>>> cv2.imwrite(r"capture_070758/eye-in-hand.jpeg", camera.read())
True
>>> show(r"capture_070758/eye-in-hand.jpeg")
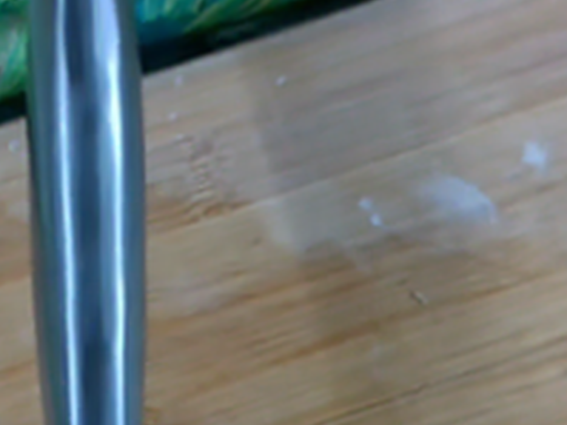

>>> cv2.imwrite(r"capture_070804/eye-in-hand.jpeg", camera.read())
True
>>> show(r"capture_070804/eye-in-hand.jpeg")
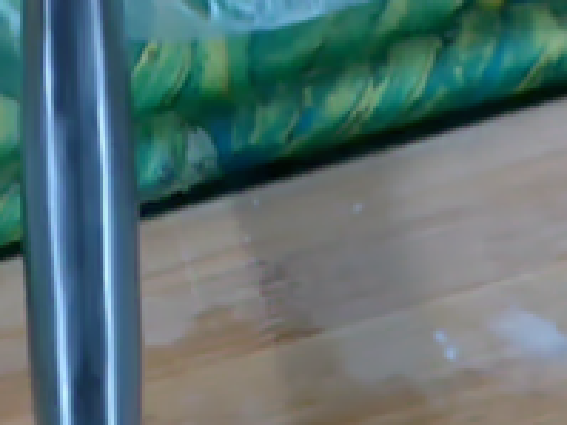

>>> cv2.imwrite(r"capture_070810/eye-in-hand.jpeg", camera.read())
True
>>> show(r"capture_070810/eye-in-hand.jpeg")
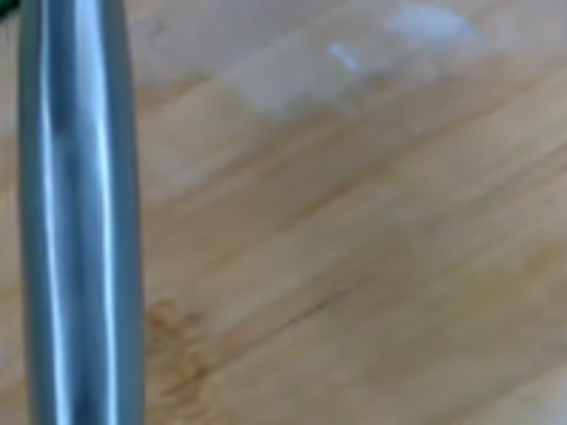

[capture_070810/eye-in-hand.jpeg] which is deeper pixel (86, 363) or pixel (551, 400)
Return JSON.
{"result": "pixel (551, 400)"}
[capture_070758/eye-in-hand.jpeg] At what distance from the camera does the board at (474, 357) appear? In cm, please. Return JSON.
{"result_cm": 27.9}
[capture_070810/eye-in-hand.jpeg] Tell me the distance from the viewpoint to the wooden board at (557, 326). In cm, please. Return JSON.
{"result_cm": 30.4}
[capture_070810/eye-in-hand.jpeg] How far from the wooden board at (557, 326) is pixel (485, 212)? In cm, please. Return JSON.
{"result_cm": 3.1}
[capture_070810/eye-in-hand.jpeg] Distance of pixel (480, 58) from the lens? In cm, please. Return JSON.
{"result_cm": 31.5}
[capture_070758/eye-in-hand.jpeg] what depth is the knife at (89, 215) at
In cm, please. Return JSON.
{"result_cm": 14.1}
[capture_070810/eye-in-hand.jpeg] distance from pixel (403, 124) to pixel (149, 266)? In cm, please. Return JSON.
{"result_cm": 6.8}
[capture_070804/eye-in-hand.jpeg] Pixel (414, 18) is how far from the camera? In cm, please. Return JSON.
{"result_cm": 32.7}
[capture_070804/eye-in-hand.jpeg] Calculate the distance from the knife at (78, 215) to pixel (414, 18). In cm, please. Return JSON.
{"result_cm": 17.7}
